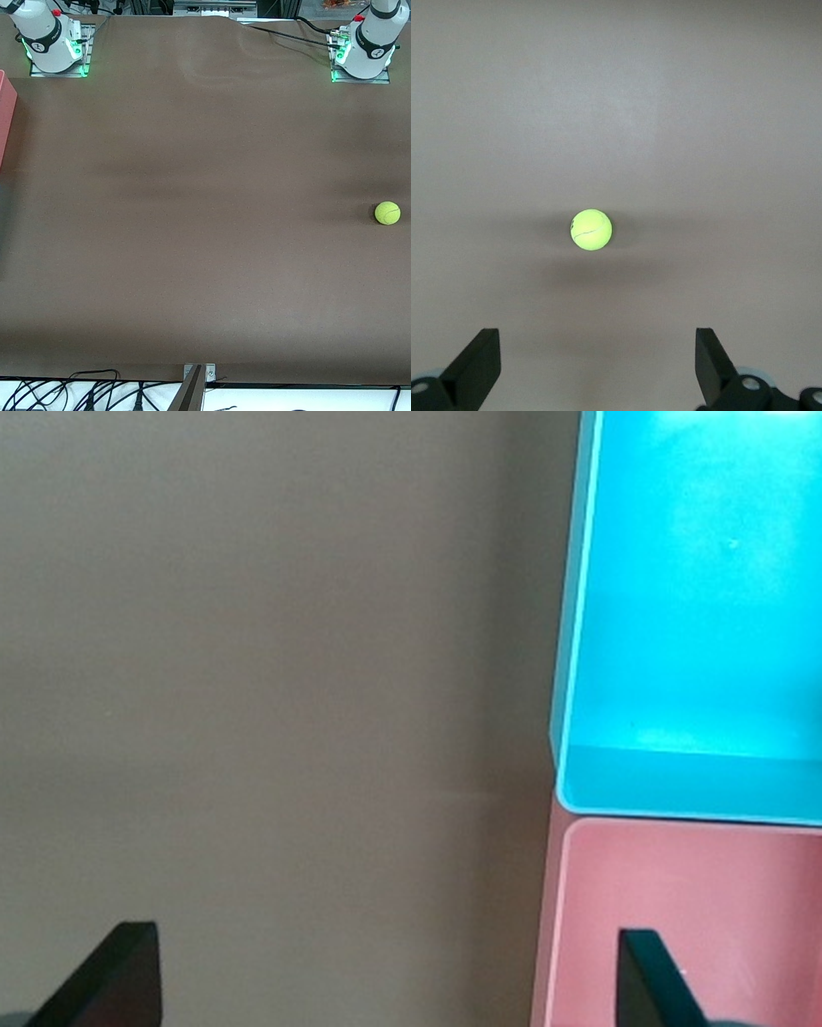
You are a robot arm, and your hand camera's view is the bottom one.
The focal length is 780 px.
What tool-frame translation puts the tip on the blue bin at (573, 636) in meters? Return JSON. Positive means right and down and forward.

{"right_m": 0.086, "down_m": -0.039, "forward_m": 0.289}

